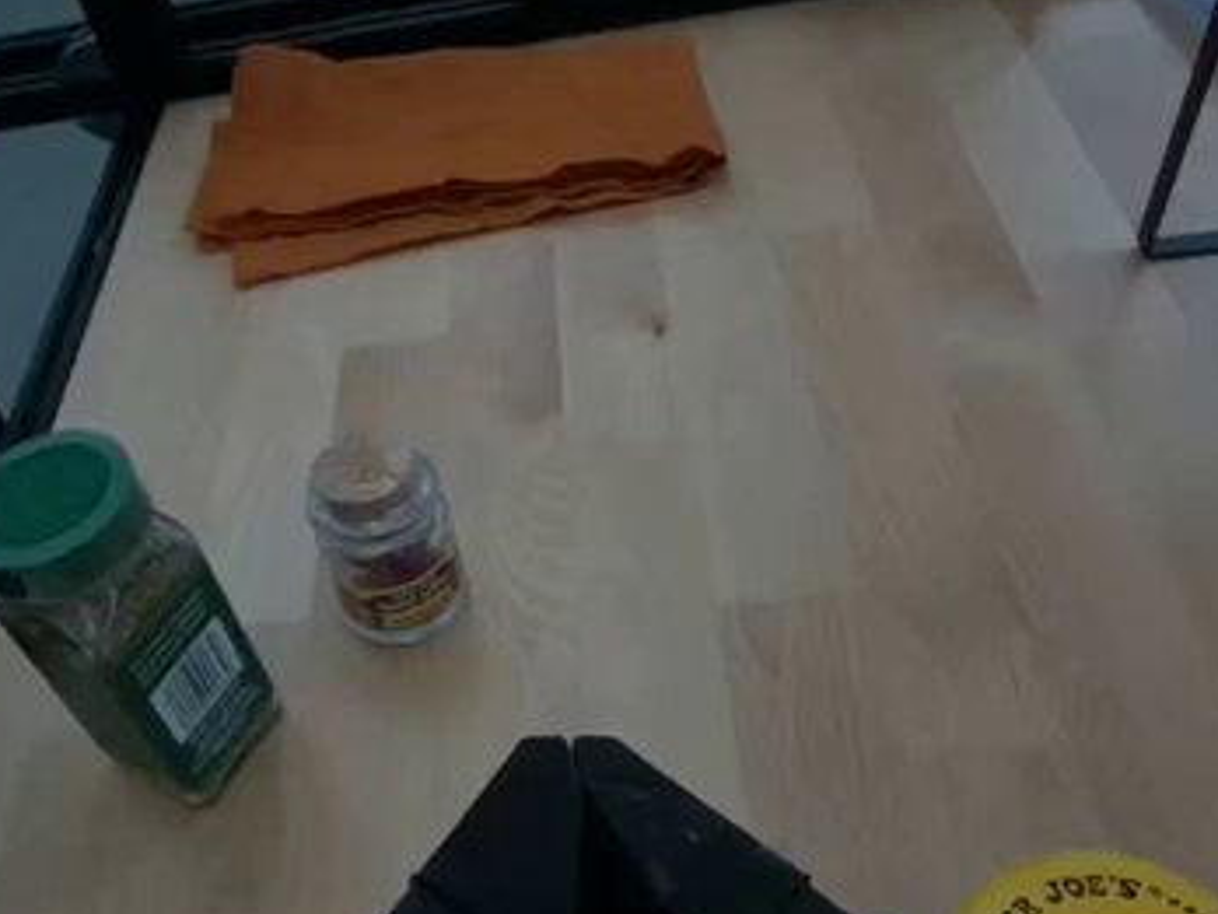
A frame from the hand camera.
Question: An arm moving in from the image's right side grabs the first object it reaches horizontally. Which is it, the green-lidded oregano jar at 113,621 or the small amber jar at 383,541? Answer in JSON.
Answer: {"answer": "the small amber jar"}

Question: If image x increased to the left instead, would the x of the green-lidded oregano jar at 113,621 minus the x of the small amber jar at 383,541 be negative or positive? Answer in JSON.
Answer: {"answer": "positive"}

